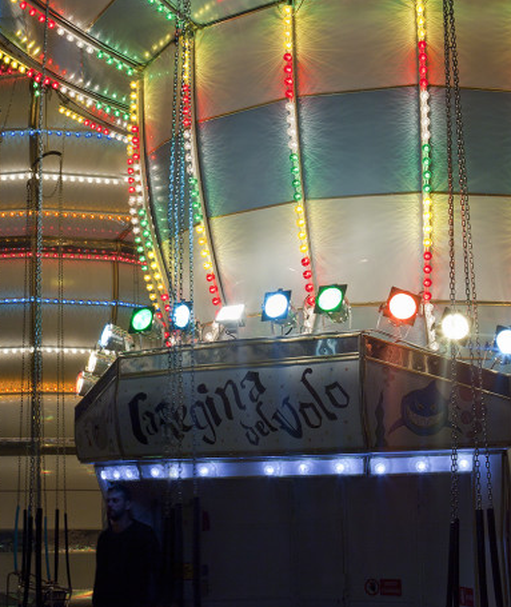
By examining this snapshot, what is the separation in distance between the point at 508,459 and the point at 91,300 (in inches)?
382

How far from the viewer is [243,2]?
32.3ft

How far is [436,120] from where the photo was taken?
366 inches

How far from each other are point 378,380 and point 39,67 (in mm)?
6297

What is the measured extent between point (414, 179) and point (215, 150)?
6.38ft

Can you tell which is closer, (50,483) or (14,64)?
(14,64)

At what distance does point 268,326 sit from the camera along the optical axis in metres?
9.36

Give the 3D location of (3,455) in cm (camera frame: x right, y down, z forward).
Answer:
(-387, 233, 1587)

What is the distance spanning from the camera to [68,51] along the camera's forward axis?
11.4 metres

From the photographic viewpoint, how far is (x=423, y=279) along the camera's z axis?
9211 mm

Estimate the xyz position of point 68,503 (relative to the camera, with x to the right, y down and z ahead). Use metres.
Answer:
(-2.90, 3.10, 16.13)

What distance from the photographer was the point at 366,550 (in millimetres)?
9123

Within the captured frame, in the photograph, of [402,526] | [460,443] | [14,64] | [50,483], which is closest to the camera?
[460,443]

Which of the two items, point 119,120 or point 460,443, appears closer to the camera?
point 460,443

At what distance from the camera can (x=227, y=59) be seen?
9950 mm

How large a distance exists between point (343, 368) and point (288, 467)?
1.18m

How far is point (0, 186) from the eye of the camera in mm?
15706

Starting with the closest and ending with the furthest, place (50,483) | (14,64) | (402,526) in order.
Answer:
1. (402,526)
2. (14,64)
3. (50,483)

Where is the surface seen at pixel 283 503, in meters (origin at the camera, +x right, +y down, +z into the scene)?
(0.24, 1.78, 9.37)

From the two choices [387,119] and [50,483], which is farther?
[50,483]

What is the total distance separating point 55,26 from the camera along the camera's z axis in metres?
10.8

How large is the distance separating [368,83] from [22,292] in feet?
26.5

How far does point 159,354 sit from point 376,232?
2.41 meters
